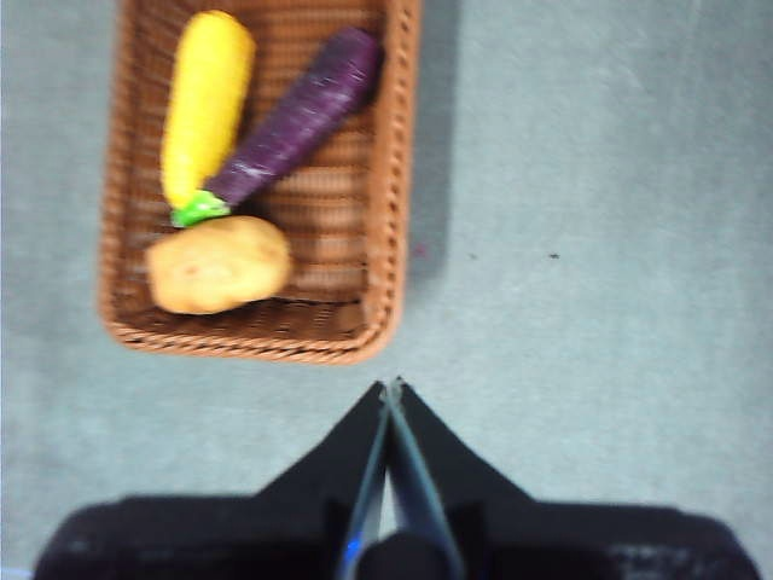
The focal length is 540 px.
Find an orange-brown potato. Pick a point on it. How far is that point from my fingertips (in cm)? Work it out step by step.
Where the fingertips would meet: at (395, 393), depth ≈ 13.4 cm
Orange-brown potato: at (219, 264), depth ≈ 32.3 cm
Forward = object depth - fingertip depth = 32.3 - 13.4 = 18.9 cm
Right of the fingertips ≈ -10.5 cm
Down from the fingertips ≈ -4.0 cm
Total distance = √(forward² + right² + down²) = √(18.9² + (-10.5)² + (-4.0)²) = 22.0 cm
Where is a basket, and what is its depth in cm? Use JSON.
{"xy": [384, 181], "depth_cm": 32.3}
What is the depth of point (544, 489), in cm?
36.3
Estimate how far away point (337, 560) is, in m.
0.069
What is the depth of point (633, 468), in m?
0.355
